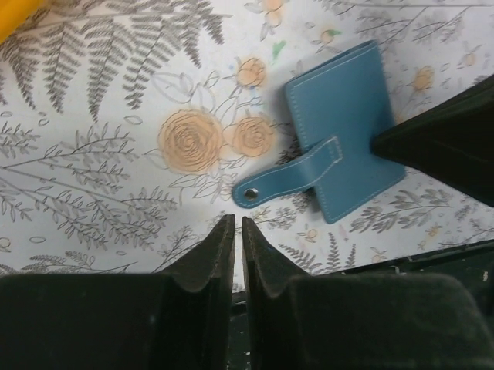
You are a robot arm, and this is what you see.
[request] State the lateral offset of the card holder at <338, 100> with respect to the gripper tips. (in cm)
[reply] Right 6 centimeters.
[request] If the hand keeps moving straight where it points, how far until the fingertips are level with the card holder at <338, 100>? (in cm)
[reply] 8 centimeters.
